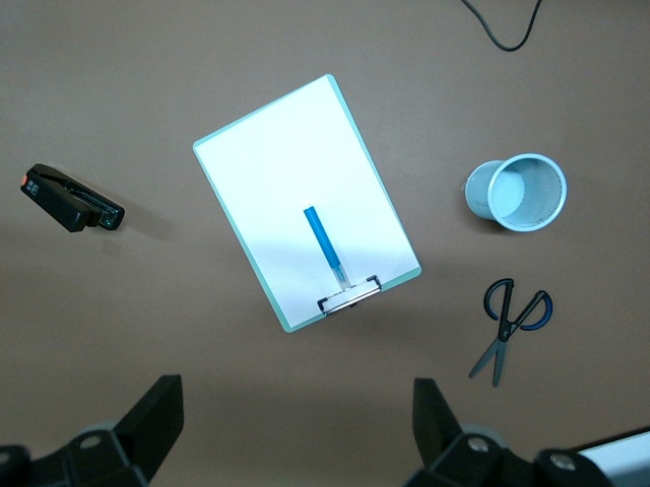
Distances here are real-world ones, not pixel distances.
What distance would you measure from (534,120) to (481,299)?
25.9 cm

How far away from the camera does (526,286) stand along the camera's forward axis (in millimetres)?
561

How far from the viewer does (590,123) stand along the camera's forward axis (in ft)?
1.73

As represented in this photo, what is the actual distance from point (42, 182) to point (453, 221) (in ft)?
1.85

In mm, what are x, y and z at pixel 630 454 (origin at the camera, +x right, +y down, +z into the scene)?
(438, 302, 565)

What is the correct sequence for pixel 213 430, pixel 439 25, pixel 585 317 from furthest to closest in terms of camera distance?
1. pixel 213 430
2. pixel 585 317
3. pixel 439 25

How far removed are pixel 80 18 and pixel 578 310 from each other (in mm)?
821

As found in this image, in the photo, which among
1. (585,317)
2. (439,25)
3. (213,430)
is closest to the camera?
(439,25)

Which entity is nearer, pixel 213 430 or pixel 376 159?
pixel 376 159

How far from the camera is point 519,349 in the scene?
574mm

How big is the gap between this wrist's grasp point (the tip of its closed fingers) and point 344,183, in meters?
0.42

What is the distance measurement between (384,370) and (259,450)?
0.24 m

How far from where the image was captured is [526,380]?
0.58m

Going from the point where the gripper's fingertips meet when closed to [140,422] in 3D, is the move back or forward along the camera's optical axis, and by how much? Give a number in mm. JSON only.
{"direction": "back", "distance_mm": 48}

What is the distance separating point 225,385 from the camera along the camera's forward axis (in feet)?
2.00

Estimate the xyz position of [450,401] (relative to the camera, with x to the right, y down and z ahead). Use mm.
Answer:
(185, 236, 590)

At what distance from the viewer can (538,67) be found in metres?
0.52

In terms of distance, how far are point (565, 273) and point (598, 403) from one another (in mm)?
206

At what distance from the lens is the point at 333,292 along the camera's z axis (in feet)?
1.89

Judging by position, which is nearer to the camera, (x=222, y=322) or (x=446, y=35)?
(x=446, y=35)

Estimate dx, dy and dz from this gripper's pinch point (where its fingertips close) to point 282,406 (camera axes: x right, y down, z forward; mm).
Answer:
(-59, 191, 444)

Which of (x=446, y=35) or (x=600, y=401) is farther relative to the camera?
(x=600, y=401)

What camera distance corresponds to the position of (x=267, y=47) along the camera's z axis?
21.22 inches

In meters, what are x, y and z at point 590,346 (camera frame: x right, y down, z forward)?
(0.383, 0.148, 0.567)

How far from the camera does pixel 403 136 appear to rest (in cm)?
54.4

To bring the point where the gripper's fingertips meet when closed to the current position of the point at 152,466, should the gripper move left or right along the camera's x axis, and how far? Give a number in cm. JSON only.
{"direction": "left", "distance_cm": 4.4}

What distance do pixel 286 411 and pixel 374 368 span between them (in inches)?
6.02
